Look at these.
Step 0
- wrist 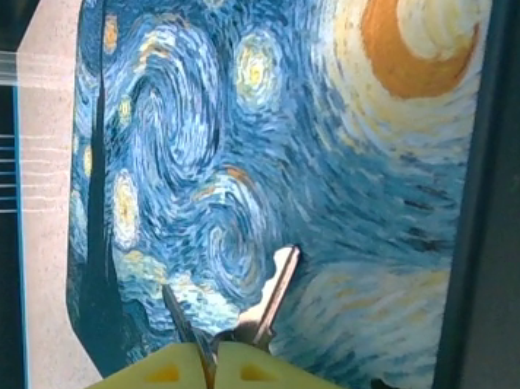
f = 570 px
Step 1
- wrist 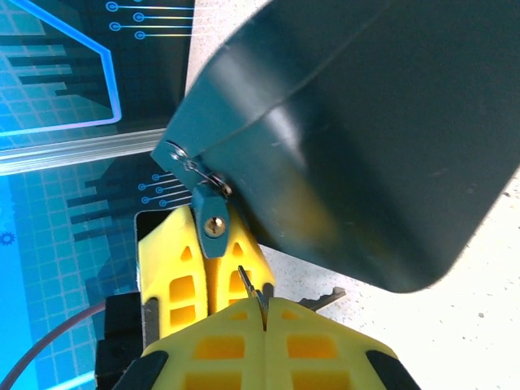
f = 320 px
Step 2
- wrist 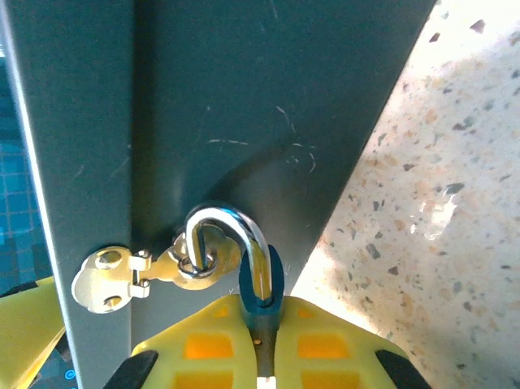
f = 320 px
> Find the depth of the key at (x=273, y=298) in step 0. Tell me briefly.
10.1 cm, roughly.
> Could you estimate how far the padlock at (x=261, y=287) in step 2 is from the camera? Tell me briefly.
Depth: 7.2 cm.
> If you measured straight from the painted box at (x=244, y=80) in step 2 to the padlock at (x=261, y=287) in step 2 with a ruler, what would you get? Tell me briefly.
Around 4.4 cm, point to point.
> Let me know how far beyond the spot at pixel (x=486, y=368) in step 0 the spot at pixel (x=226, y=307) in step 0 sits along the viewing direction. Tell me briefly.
Just about 4.2 cm.
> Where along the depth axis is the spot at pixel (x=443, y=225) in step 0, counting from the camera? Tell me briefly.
7.2 cm or so.
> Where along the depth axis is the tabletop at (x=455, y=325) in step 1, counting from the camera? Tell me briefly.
19.5 cm from the camera.
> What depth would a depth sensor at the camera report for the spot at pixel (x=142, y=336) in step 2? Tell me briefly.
It's roughly 9.7 cm from the lens.
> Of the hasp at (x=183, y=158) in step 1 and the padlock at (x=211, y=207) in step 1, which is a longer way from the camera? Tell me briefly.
The hasp is deeper.
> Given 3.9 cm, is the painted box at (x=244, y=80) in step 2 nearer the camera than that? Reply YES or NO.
NO
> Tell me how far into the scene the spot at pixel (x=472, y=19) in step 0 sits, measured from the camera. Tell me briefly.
I'd say 6.7 cm.
